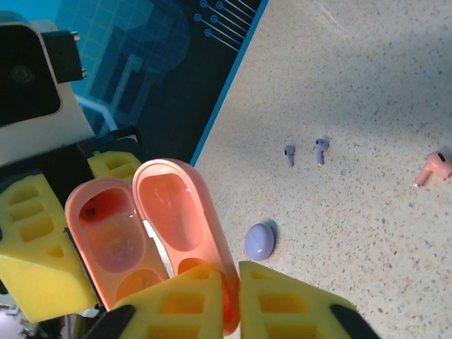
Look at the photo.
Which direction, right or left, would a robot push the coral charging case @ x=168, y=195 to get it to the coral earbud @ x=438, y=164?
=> right
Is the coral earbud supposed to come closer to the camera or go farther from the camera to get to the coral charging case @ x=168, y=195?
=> closer
